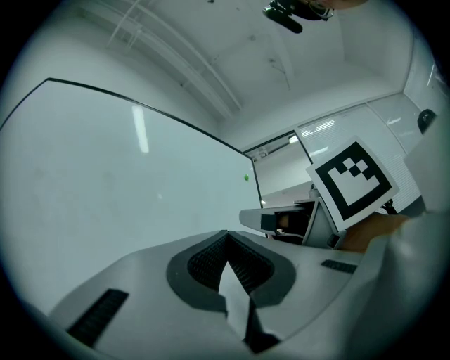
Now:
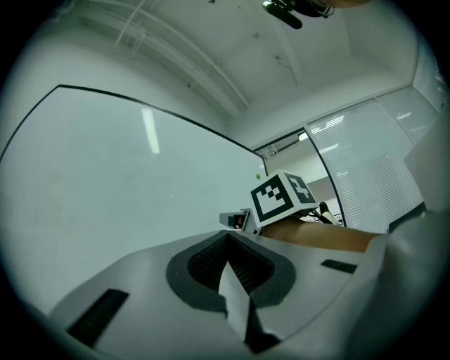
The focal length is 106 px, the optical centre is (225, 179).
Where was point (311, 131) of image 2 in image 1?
[301, 134]
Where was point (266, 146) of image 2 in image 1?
[256, 148]
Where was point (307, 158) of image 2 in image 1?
[297, 161]
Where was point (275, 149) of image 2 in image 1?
[265, 151]
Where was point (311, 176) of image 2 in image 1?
[299, 179]
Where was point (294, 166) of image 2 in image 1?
[283, 169]
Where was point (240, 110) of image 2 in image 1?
[232, 112]
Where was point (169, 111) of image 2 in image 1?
[160, 110]
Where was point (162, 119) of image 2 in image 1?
[152, 118]
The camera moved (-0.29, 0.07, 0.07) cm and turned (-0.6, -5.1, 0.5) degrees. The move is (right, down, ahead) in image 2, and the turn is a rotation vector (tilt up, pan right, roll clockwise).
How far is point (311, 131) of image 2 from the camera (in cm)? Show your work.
In image 1: (301, 134)
Lens distortion: too large to triangulate
Estimated depth ≈ 104.9 cm
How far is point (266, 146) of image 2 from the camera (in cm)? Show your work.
In image 1: (256, 148)
Lens distortion: small
Without the rotation = (256, 148) rotated by (0.6, 5.1, -0.5) degrees = (266, 145)
Parallax in y = 145 − 146 = -1 px, too small to triangulate
Estimated depth ≈ 151.3 cm
